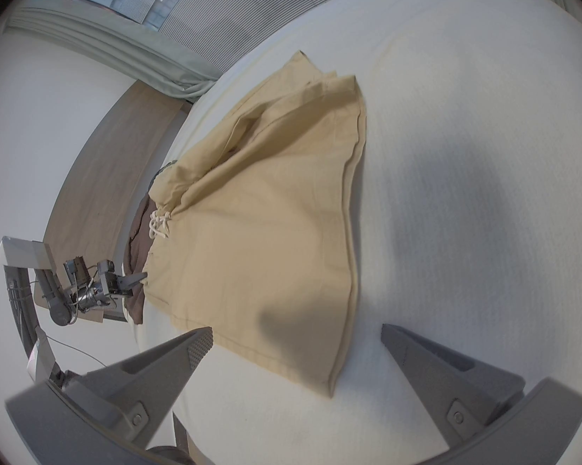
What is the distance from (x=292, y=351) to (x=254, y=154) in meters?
0.172

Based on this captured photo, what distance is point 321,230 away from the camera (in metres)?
0.113

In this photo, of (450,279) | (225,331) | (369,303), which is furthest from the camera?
(225,331)

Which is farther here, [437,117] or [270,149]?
[270,149]

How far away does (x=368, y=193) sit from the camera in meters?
0.100

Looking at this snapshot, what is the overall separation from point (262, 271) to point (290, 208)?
0.052 m

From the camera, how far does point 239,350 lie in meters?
0.126

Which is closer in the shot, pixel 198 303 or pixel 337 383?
pixel 337 383

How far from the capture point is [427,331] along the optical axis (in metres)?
0.061

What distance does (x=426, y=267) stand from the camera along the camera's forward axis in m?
0.070

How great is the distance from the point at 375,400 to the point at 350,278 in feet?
0.211

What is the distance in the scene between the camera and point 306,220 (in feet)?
0.405

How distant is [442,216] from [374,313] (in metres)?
0.057

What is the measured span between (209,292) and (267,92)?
0.303m

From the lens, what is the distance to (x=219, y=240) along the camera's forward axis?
18.9cm

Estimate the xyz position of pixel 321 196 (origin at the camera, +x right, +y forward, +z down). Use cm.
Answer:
(2.0, 12.1, -2.4)

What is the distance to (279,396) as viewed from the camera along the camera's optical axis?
92 millimetres

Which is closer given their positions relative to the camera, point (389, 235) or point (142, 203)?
point (389, 235)

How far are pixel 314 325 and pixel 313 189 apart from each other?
0.089 meters

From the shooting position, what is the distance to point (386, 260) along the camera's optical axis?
83mm

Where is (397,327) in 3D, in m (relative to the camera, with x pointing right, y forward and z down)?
(0.047, 0.067, 0.042)

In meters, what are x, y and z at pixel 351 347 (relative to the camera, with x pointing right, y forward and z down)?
(0.030, 0.079, 0.058)

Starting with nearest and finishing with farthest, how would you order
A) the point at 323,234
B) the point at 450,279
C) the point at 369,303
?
1. the point at 450,279
2. the point at 369,303
3. the point at 323,234
